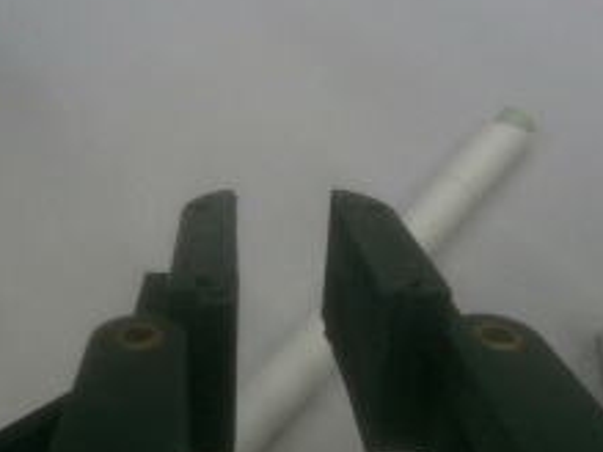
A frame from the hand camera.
The range from the camera to the white pen seen at (x=472, y=169) is 17.2 cm.
The range from the camera to pixel (x=381, y=271) is 7.8 cm.
The range from the camera to pixel (x=188, y=351) is 7.3 cm.
The range from the camera to pixel (x=229, y=180) is 17.5 cm.
The range from the camera to pixel (x=315, y=147) is 17.8 cm.
The range from the camera to pixel (x=342, y=450) is 14.9 cm.
From where the picture was taken, pixel (x=307, y=414) is about 15.2 cm away.
The camera sees pixel (x=541, y=9) at a depth of 19.2 cm.
